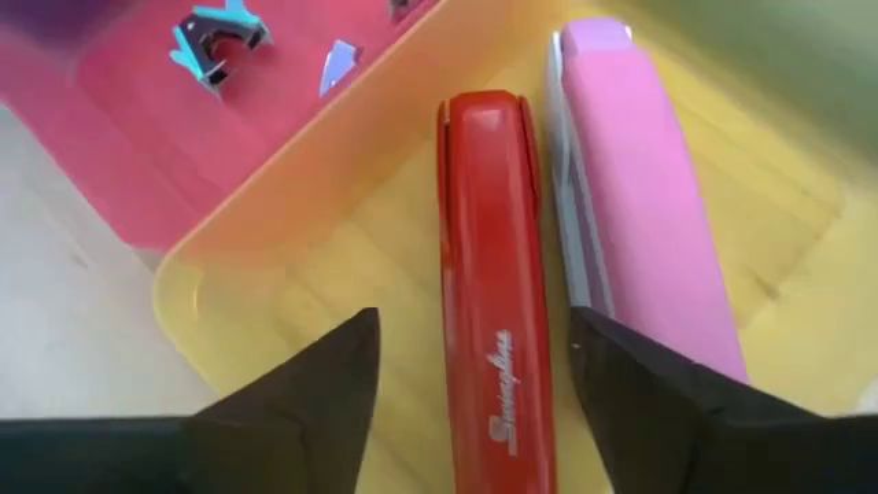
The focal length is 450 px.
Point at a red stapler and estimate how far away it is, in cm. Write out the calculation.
Location: (489, 165)
Endpoints: (444, 297), (542, 291)
Span in the image = sqrt((542 - 444)^2 + (297 - 291)^2) = 98 px
Real span: about 3.4 cm
Depth = focal length * real span / span in the image = 450 * 3.4 / 98 = 15.6 cm
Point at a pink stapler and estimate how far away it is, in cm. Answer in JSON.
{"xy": [645, 275], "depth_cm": 13.3}
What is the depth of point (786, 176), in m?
0.203
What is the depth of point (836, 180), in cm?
19.8
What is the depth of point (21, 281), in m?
0.226
